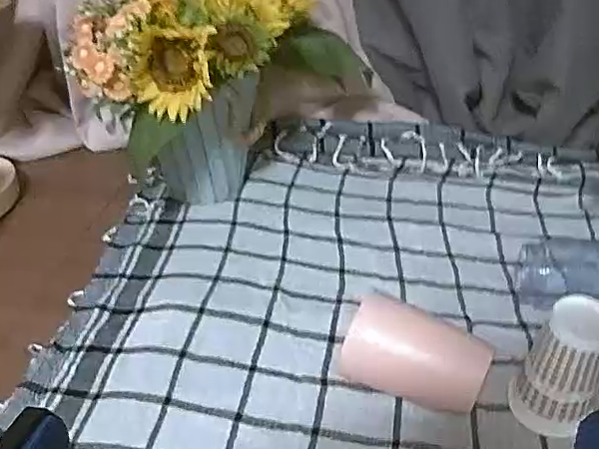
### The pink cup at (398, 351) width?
I'd say 6.4 centimetres.

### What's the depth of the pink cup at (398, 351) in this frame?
It's 43.4 centimetres away.

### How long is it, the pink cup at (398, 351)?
I'd guess 10.4 centimetres.

